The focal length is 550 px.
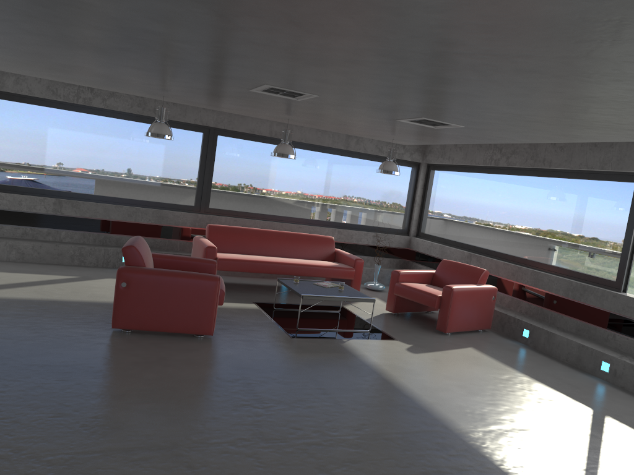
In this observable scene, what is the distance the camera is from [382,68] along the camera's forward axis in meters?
3.85

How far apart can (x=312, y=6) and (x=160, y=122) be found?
17.0 ft

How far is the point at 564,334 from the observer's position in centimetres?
710

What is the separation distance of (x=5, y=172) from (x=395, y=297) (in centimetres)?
618

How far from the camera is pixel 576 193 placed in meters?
7.66

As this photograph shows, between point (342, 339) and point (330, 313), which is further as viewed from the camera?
point (330, 313)

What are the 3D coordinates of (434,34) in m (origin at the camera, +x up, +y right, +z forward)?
(1.06, 0.61, 2.86)

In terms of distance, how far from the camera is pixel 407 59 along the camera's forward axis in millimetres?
3486

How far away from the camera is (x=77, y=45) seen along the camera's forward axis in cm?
460

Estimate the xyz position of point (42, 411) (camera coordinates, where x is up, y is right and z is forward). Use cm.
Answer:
(-118, -186, 372)

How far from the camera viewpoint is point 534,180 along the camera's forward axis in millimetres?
8410

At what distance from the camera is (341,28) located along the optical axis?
2.99 m

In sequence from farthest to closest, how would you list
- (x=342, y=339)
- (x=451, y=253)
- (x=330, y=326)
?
(x=451, y=253) > (x=330, y=326) > (x=342, y=339)

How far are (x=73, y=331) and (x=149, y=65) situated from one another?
8.81 ft

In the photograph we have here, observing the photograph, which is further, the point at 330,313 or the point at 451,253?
the point at 451,253

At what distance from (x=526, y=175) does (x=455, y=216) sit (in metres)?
1.83

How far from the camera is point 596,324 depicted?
22.8 feet

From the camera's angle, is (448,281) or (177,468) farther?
(448,281)

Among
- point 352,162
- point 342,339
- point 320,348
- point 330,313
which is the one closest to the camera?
point 320,348

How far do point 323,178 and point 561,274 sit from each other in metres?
4.53

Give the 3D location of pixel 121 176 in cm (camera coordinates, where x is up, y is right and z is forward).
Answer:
(100, -319, 897)

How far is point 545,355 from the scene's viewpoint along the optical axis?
7088 mm

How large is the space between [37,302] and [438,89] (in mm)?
4941
